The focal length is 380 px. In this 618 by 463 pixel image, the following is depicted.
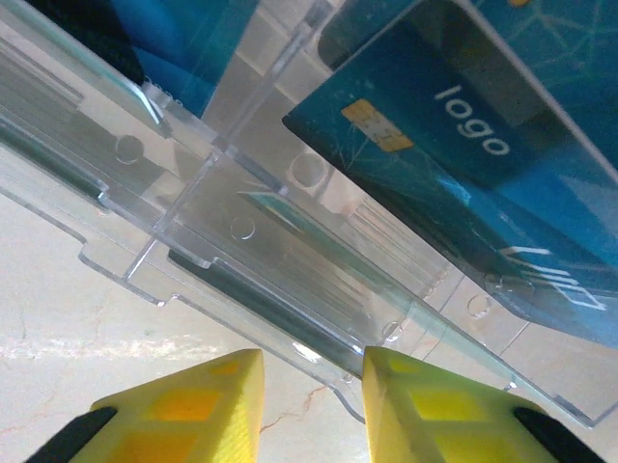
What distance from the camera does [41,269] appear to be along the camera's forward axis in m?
0.126

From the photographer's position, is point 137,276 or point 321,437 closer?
point 137,276

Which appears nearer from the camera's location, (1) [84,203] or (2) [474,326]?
(1) [84,203]

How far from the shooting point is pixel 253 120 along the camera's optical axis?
0.407 feet

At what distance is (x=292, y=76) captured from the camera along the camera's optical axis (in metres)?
0.122

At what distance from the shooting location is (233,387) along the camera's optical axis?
0.234 ft

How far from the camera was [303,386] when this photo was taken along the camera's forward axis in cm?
15.6

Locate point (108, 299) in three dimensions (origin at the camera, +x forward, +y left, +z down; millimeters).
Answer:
(133, 70, 24)

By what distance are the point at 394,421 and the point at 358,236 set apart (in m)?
0.084

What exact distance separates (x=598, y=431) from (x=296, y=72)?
0.754ft

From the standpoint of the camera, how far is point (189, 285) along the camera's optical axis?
136 millimetres

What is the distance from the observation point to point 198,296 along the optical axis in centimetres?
13.7

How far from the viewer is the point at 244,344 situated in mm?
147

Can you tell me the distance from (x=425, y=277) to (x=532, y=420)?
0.301 ft

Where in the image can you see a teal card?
[463,144]

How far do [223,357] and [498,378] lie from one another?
0.468 ft

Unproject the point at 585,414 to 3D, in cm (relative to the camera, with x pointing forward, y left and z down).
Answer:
(19.1, -14.1, 9.3)

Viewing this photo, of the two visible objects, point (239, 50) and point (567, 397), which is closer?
point (239, 50)
